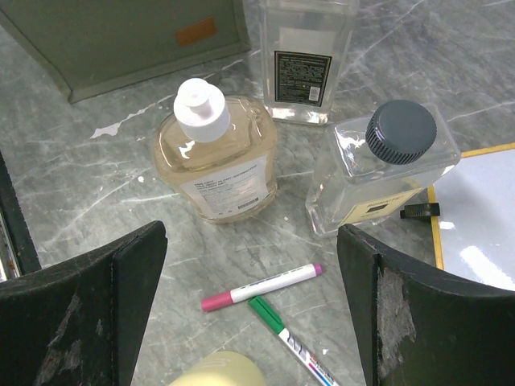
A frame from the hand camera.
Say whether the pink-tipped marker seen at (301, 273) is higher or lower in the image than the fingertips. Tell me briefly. In the image, the pink-tipped marker seen at (301, 273) appears lower than the fingertips.
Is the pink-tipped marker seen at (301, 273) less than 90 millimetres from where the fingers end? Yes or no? no
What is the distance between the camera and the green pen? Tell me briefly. The camera sees the green pen at a depth of 303 millimetres.
